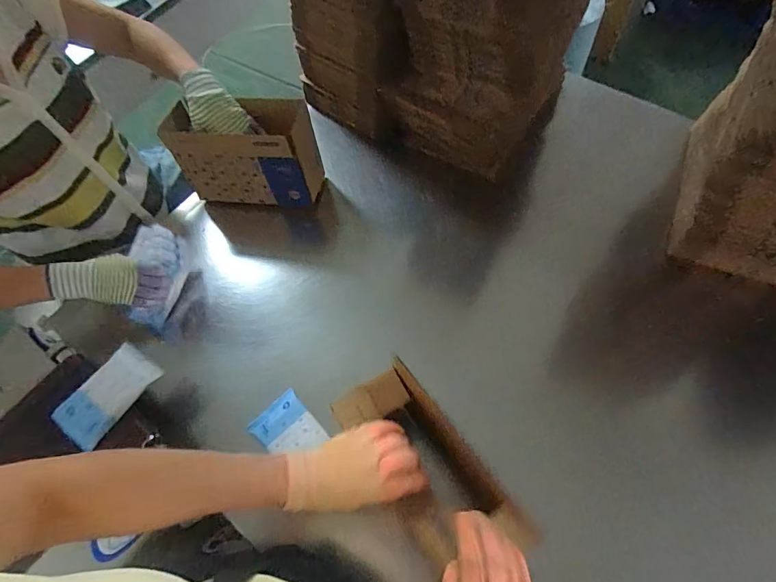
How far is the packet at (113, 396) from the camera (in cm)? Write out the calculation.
Edge pixels: (143, 354), (67, 437)
True span: about 16.4 cm
Apparent span = sqrt((143 - 67)^2 + (437 - 354)^2) = 113 px
Focal length: about 440 px
Distance from the camera = focal length * true span / apparent span = 440 * 16.4 / 113 = 63.9 cm
